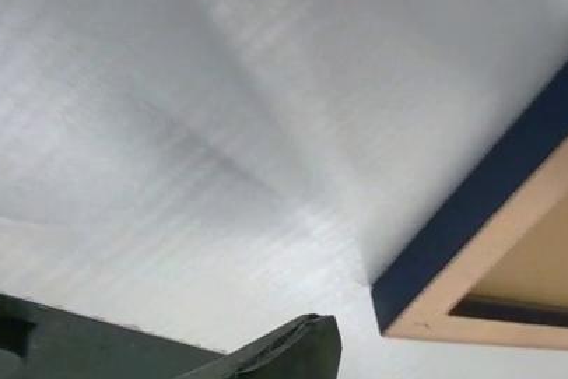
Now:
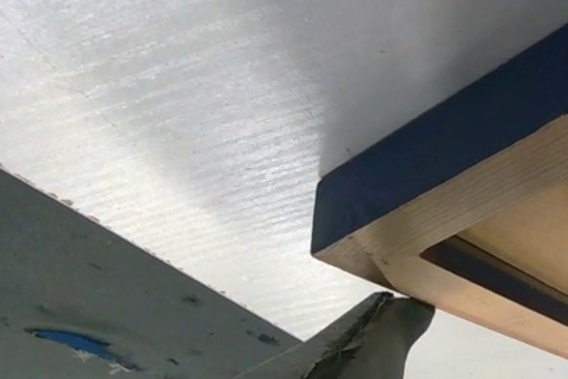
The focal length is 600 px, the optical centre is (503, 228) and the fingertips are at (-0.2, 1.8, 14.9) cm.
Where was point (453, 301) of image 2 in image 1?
[475, 331]
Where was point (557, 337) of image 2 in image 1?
[564, 337]
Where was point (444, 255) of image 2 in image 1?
[467, 309]
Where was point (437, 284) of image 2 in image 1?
[466, 329]
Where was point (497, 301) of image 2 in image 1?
[511, 327]
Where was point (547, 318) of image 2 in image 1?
[553, 326]
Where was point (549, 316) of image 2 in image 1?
[554, 325]
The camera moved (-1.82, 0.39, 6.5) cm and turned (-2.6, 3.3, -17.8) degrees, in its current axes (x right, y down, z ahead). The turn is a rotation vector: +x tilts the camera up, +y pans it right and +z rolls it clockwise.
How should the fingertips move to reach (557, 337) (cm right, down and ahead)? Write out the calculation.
Same point in image 1: (564, 337)
Lens distortion: small
With the camera's turn undone = (564, 337) rotated by (2.6, -3.3, 17.8) degrees = (498, 317)
Shift in x = 498 - 557 = -59 px
Pixels from centre = 498 - 503 = -5 px
Depth = (focal length * move right - pixels from centre * move ahead) / shift = (600 * (-1.82) - (-5) * 6.5) / (-59) = (-1092 - (-32.5)) / (-59) = -1059.5 / (-59) = 18.0 cm
Right of the camera = (x - centre x) * depth / focal length = (557 - 503) * 18.0 / 600 = 1.6 cm
Down from the camera = (y - centre y) * depth / focal length = (337 - 228) * 18.0 / 600 = 3.3 cm
Offset = (right, down, depth) - fingertips = (1.6, 3.3, 18.0) - (-0.2, 1.8, 14.9) = (1.8, 1.5, 3.1) cm
Between the fingers? no
